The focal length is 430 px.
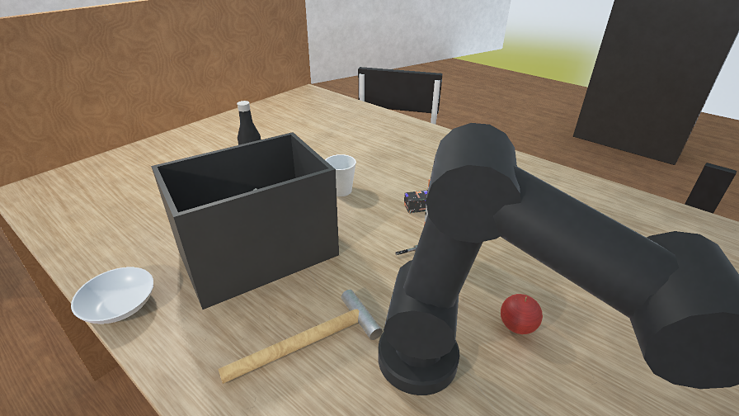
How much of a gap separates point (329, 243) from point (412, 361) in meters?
0.333

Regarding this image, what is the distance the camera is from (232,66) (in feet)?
5.182

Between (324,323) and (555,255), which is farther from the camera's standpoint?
(324,323)

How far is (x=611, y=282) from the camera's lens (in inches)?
16.48

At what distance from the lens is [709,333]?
36.4 centimetres

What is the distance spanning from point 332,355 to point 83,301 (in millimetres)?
488

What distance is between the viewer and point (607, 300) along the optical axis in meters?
0.433

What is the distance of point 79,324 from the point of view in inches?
59.08

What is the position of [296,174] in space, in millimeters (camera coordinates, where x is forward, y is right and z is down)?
(1003, -172, -79)

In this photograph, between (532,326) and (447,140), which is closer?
(447,140)

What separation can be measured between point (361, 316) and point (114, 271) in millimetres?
508

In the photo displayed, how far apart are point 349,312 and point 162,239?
0.506 meters

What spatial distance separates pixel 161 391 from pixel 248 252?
0.873ft

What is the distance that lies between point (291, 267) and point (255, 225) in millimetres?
144

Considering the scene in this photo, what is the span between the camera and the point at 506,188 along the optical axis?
44.9 centimetres

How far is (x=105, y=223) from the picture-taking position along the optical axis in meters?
1.041

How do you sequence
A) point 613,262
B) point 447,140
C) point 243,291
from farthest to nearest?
point 243,291
point 447,140
point 613,262

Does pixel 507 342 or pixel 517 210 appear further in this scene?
pixel 507 342

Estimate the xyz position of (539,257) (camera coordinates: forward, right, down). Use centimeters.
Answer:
(46.3, 18.5, 5.4)

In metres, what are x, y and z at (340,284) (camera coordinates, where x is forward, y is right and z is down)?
(0.876, -0.060, 0.157)

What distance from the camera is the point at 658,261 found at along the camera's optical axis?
40.7 centimetres

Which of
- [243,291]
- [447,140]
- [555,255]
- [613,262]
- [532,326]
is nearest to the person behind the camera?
[613,262]

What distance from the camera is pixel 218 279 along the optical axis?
803mm
